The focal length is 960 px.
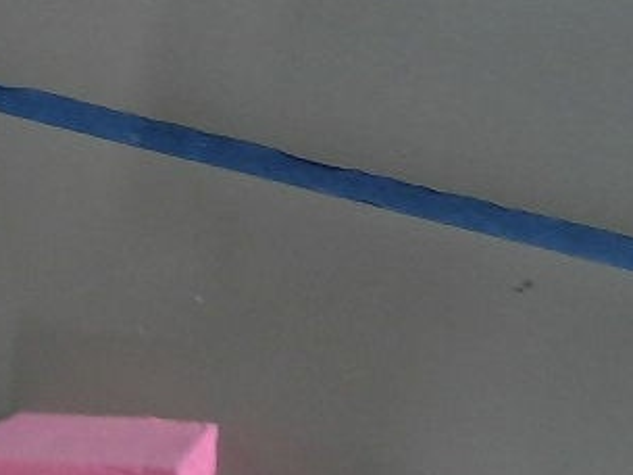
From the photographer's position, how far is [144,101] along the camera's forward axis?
0.305m

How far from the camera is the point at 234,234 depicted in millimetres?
303

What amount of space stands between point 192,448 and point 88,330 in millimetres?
62

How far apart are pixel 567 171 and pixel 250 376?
0.117 meters

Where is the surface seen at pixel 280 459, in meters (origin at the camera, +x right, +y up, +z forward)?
(-0.011, -0.068, 0.301)

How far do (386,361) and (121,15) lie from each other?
0.453 feet

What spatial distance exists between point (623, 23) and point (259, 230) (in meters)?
0.131

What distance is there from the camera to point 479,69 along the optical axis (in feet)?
0.984

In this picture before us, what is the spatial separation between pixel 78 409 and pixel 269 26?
0.443ft

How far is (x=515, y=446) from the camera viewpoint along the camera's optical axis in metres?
0.298

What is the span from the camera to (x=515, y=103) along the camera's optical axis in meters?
0.299

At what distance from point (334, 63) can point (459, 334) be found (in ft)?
0.305

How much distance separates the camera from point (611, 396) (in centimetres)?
29.7

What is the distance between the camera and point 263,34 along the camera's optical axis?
0.995 ft

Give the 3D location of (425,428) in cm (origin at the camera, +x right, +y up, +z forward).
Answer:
(3.3, -5.8, 29.9)

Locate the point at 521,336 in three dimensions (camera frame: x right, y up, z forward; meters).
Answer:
(0.063, -0.030, 0.298)

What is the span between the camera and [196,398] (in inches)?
11.91

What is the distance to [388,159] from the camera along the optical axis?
301 millimetres
